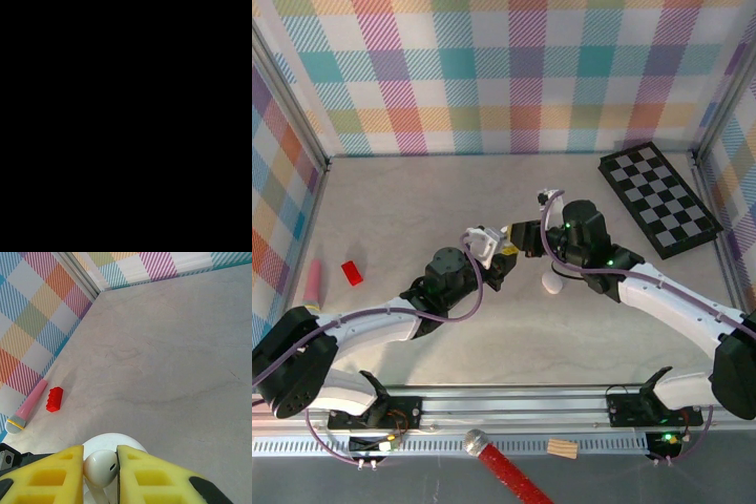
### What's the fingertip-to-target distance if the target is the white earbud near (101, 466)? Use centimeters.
About 1.2 cm

